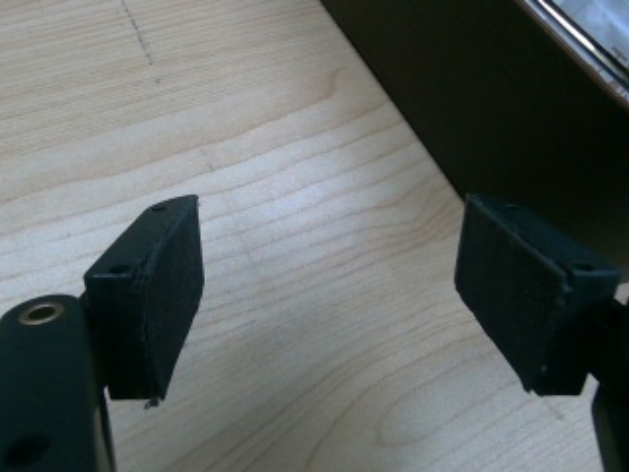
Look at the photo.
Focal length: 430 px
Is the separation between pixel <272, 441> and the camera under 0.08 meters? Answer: no
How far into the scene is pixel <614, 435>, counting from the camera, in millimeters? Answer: about 62 millimeters
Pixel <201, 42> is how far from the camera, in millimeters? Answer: about 178 millimeters
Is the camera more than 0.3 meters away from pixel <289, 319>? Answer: no
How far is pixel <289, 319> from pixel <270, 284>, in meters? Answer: about 0.013 meters
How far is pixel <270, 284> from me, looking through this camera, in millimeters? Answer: about 133 millimeters
